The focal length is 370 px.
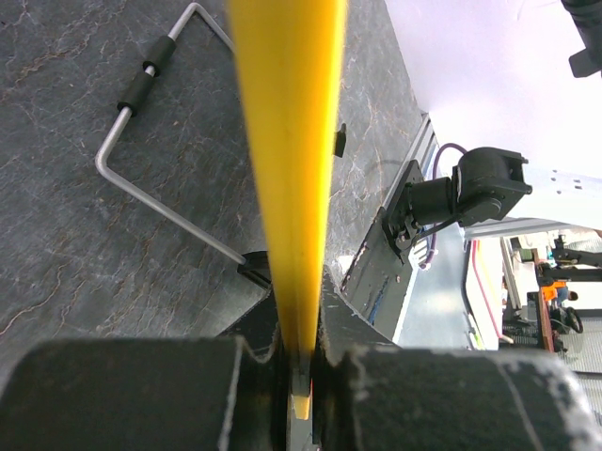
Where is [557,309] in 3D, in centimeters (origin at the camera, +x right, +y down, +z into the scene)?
(242.5, 80.7, 353.4)

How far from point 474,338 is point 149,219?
2.484 feet

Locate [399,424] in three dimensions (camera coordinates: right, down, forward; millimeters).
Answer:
(7, 16, 29)

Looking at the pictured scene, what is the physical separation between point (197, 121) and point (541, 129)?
2.352 ft

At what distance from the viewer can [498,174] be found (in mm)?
440

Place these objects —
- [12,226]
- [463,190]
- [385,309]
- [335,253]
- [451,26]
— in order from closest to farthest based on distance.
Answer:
1. [12,226]
2. [335,253]
3. [385,309]
4. [463,190]
5. [451,26]

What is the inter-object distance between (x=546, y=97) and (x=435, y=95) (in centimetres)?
19.5

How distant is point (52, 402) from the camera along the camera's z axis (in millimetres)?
30

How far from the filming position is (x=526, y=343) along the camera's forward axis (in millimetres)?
3580

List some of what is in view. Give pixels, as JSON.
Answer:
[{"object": "wire stand", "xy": [174, 215]}]

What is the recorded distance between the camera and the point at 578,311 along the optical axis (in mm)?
3506

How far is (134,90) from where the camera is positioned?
202 mm

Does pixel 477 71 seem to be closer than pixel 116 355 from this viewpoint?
No

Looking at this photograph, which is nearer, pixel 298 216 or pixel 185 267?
pixel 298 216

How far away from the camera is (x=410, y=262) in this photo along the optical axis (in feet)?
1.719

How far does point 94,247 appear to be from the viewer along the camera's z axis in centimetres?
17.4

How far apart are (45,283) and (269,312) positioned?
118 mm

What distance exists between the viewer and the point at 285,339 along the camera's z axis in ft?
0.255
